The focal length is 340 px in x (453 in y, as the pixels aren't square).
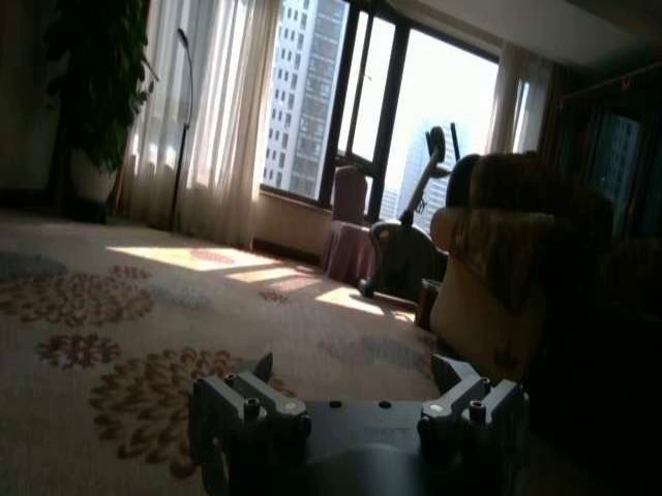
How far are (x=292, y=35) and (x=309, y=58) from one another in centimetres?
26.0

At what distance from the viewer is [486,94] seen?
4.032 meters

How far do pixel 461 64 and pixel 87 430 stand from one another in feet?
14.158

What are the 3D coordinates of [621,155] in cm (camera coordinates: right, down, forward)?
(281.8, -71.7, 328.3)

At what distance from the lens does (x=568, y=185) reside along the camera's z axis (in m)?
2.009

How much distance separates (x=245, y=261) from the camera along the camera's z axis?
290.9 centimetres

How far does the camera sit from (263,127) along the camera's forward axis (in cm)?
348.3

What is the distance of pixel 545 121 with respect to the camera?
390.4 cm

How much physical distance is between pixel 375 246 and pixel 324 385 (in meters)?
1.901

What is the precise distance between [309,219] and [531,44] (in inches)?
110.14

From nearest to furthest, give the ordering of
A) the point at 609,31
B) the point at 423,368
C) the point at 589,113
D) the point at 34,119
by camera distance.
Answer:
1. the point at 423,368
2. the point at 34,119
3. the point at 609,31
4. the point at 589,113

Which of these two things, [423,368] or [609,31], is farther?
[609,31]

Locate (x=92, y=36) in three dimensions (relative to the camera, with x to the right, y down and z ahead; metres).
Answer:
(-1.791, -1.195, 2.458)

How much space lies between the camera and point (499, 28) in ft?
11.564

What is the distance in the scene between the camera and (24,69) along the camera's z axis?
8.041 feet

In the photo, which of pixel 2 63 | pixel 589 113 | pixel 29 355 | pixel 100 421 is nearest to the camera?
pixel 100 421

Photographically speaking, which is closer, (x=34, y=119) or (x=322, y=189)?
(x=34, y=119)

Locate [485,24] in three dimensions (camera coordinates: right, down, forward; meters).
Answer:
(1.589, -1.812, 3.525)

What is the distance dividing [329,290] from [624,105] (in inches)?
126.79

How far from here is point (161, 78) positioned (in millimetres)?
3303

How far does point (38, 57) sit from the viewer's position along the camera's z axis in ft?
8.394

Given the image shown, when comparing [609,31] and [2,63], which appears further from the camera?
[609,31]

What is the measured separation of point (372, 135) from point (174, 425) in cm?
343.6
